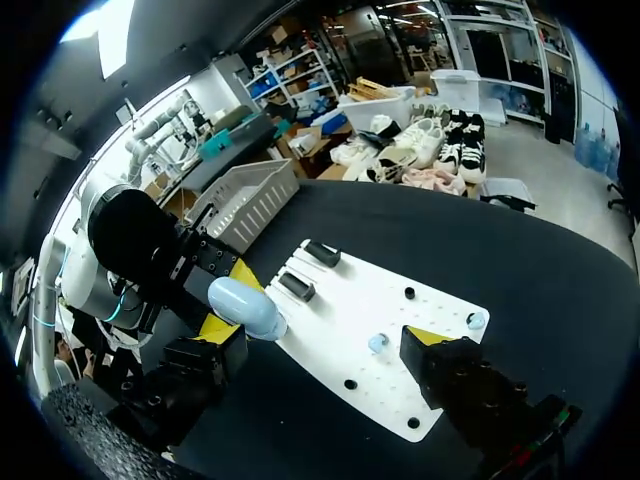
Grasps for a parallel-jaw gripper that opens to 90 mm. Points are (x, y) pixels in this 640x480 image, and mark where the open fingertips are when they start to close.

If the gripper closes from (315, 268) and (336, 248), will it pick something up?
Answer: Yes

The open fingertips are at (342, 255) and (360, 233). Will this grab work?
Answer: No

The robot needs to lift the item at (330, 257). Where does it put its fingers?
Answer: [[317, 269], [336, 247]]

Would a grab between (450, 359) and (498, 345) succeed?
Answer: No

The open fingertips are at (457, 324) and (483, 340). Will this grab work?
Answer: Yes

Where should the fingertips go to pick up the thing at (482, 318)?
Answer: [[456, 330], [485, 326]]

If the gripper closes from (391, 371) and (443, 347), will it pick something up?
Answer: No

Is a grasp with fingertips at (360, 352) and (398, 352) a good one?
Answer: Yes

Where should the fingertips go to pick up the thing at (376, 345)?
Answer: [[363, 344], [395, 343]]

